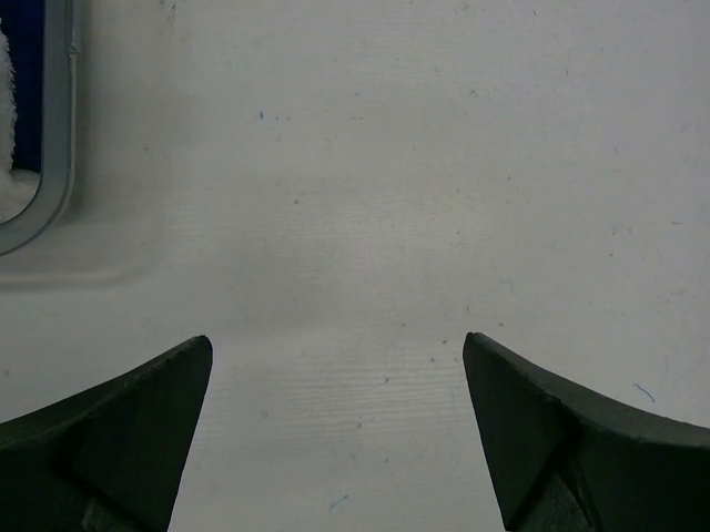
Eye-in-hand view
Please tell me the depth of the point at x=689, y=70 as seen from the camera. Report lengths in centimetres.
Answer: 36.8 cm
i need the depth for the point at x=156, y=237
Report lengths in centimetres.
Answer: 27.6 cm
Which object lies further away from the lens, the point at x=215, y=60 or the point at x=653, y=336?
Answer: the point at x=653, y=336
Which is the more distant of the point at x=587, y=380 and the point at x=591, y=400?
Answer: the point at x=587, y=380
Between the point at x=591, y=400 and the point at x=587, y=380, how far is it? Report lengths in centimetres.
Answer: 28.6 cm
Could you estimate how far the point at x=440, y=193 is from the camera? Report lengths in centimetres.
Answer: 31.7 cm
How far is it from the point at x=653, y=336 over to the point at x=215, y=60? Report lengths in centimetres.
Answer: 39.5 cm
